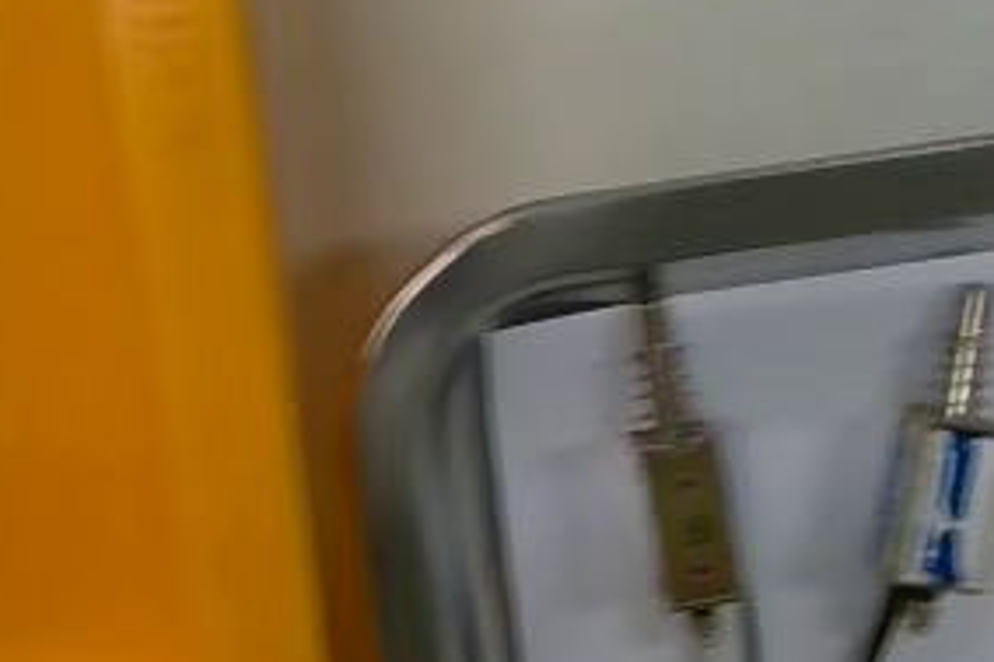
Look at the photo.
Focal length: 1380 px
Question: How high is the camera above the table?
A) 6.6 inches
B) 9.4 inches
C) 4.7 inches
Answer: B

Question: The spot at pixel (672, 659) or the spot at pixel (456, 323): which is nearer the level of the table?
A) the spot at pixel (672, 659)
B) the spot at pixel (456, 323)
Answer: A

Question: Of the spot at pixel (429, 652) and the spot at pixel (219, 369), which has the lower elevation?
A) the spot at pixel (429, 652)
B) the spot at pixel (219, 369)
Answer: A

